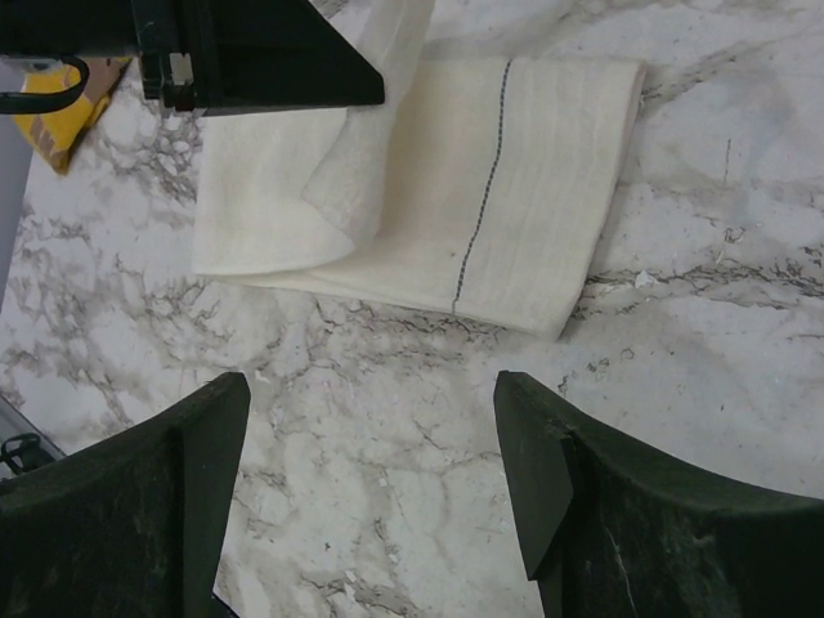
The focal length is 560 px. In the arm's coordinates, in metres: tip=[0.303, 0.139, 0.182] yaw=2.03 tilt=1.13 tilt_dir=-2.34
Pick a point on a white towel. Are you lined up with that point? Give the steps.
White towel: at (422, 202)
Where the gripper would land if lowered vertically: (572, 385)
Error right in the picture ≈ -0.086 m
Error up in the picture ≈ 0.114 m
Picture right, in the arm's axes = (cos(yaw), sin(yaw)) = (cos(2.03), sin(2.03)) = (-0.443, 0.896)
Picture up, in the arm's axes = (-sin(yaw), cos(yaw)) = (-0.896, -0.443)
Move = error right · picture right + error up · picture up = -0.086 · (-0.443, 0.896) + 0.114 · (-0.896, -0.443) = (-0.064, -0.128) m
New position = tip + move = (0.303, 0.139) + (-0.064, -0.128) = (0.239, 0.011) m
Distance to move = √((-0.064)² + (-0.128)²) = 0.143 m
Lined up (within 0.02 m)? 0.143 ≥ 0.02, so no
